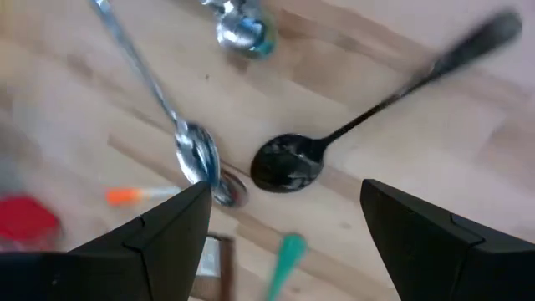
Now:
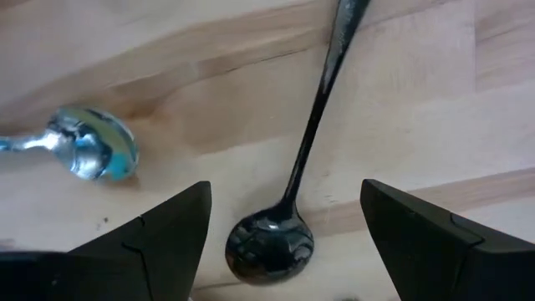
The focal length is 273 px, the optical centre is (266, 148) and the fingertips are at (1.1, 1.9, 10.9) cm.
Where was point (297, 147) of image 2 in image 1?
[350, 119]
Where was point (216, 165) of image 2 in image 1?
[295, 95]
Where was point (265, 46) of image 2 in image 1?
[378, 51]
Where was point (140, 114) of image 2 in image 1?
[283, 34]
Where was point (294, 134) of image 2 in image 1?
[355, 110]
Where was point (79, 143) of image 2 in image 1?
[248, 26]
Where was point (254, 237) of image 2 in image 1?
[277, 156]
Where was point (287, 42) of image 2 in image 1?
[391, 58]
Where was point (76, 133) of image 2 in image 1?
[249, 18]
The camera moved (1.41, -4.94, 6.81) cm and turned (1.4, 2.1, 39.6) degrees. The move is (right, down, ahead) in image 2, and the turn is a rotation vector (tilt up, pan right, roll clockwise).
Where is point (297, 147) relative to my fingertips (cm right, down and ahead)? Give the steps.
In image 1: (350, 119)
Lens distortion: small
Without the rotation = (350, 119) rotated by (-1.4, -2.1, -39.6) degrees = (305, 83)
Disparity in y = 83 - 147 = -64 px
Pixels from centre = 83 - 148 = -65 px
Depth = (focal length * move down - pixels from centre * move ahead) / disparity = (273 * (-4.94) - (-65) * 6.81) / (-64) = (-1348.62 - (-442.65)) / (-64) = -905.97 / (-64) = 14.2 cm
Right of the camera = (x - centre x) * depth / focal length = (297 - 266) * 14.2 / 273 = 1.6 cm
Down from the camera = (y - centre y) * depth / focal length = (147 - 148) * 14.2 / 273 = -0.1 cm
From the fingertips = (right, down, depth) - fingertips = (1.6, -0.1, 14.2) - (1.1, 1.9, 10.9) = (0.5, -2.0, 3.3) cm
If I closed now, would that point be between the fingertips? no
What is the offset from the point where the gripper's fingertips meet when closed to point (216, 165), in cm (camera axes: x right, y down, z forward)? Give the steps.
In image 1: (295, 95)
Lens distortion: small
Without the rotation = (295, 95) rotated by (-1.4, -2.1, -39.6) degrees = (248, 98)
Disparity in y = 98 - 165 = -67 px
Pixels from centre = 98 - 148 = -50 px
Depth = (focal length * move down - pixels from centre * move ahead) / disparity = (273 * (-4.94) - (-50) * 6.81) / (-67) = (-1348.62 - (-340.5)) / (-67) = -1008.12 / (-67) = 15.0 cm
Right of the camera = (x - centre x) * depth / focal length = (216 - 266) * 15.0 / 273 = -2.7 cm
Down from the camera = (y - centre y) * depth / focal length = (165 - 148) * 15.0 / 273 = 0.9 cm
From the fingertips = (right, down, depth) - fingertips = (-2.7, 0.9, 15.0) - (1.1, 1.9, 10.9) = (-3.8, -1.0, 4.1) cm
If I closed now, would that point be between the fingertips? no
